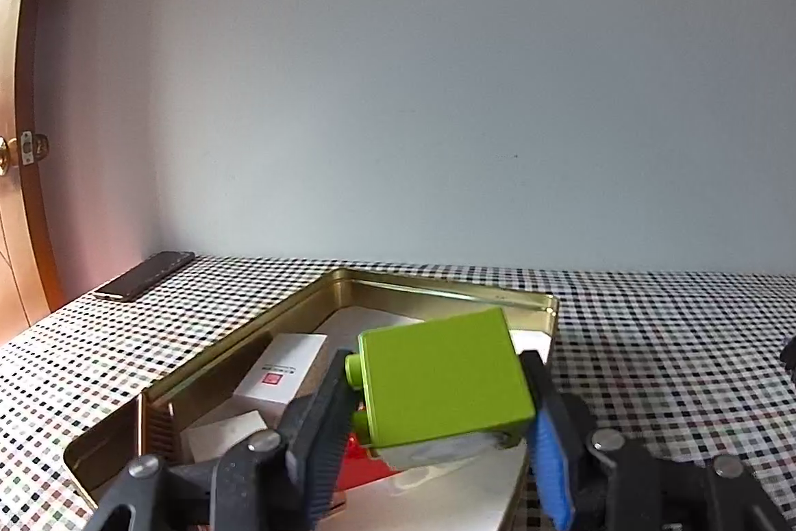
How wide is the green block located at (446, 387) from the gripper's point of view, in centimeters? 4cm
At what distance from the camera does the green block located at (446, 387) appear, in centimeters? 11cm
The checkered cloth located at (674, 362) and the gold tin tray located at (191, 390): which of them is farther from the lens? The checkered cloth
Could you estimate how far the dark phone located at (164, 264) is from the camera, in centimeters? 48cm
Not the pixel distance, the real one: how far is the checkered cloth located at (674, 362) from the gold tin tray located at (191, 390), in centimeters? 36cm
